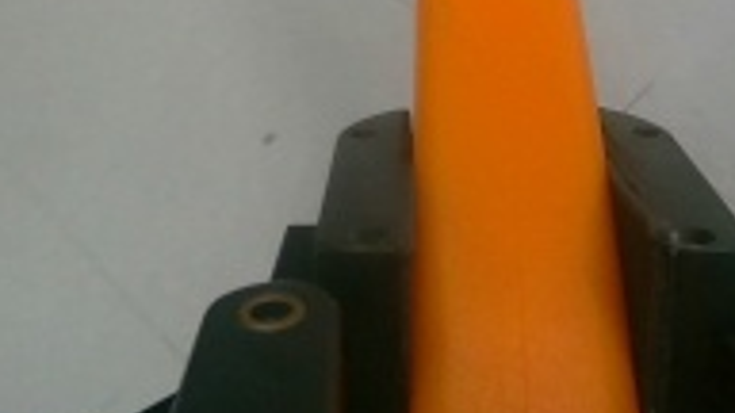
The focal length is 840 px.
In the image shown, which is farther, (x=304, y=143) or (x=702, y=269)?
(x=304, y=143)

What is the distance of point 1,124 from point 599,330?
0.17 m

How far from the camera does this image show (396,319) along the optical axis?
3.10 inches

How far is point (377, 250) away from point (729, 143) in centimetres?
11.5

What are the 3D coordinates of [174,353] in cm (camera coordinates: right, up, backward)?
(-3.7, -2.8, -16.9)

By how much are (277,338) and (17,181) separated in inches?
5.82

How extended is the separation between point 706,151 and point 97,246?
129 mm

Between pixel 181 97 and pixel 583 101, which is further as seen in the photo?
pixel 181 97

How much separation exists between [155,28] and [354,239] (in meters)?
0.15

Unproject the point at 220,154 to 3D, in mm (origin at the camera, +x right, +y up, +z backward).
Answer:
(-33, 12, -189)

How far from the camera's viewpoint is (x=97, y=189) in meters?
0.19

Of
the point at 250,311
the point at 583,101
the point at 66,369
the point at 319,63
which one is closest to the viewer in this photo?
the point at 250,311

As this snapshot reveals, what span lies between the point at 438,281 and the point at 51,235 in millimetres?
128

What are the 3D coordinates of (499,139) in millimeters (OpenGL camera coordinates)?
(15, 8, -92)

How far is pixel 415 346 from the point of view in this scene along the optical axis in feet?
0.27

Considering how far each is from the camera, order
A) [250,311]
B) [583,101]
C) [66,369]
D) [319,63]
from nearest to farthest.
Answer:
[250,311] < [583,101] < [66,369] < [319,63]

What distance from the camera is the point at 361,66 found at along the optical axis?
0.19 meters

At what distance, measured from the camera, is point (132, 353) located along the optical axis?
0.17m

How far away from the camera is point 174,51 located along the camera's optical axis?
206 mm

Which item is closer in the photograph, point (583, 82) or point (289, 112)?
point (583, 82)

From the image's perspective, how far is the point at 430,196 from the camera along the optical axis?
0.09 metres

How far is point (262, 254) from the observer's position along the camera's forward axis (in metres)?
0.17

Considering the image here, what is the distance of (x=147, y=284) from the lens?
177 millimetres
